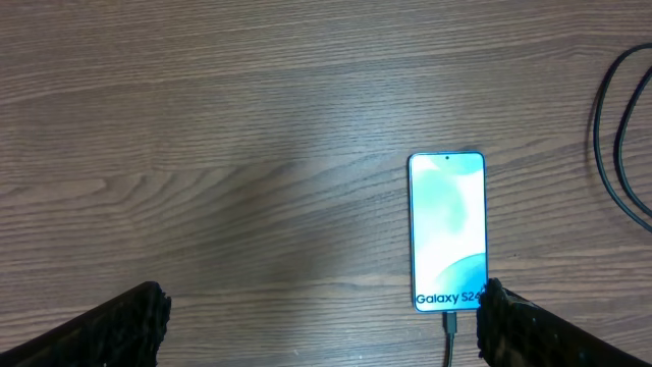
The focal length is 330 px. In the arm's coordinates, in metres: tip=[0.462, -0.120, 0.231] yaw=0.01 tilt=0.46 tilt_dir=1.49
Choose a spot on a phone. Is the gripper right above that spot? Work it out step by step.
Phone: at (446, 173)
Where the gripper would land: (314, 218)
Error right in the image ≈ 0.129 m
Error up in the image ≈ 0.047 m
Image right, in the arm's axes = (cos(yaw), sin(yaw)) = (cos(0.01), sin(0.01)) = (1.000, 0.010)
Image up, in the arm's axes = (-sin(yaw), cos(yaw)) = (-0.010, 1.000)
Move = error right × image right + error up × image up = 0.129 × (1.000, 0.010) + 0.047 × (-0.010, 1.000) = (0.129, 0.048) m
Target = tip + move = (0.462, -0.120) + (0.129, 0.048) = (0.591, -0.072) m
Distance to move = √(0.129² + 0.048²) = 0.138 m
Lined up (within 0.02 m)? 0.138 ≥ 0.02, so no
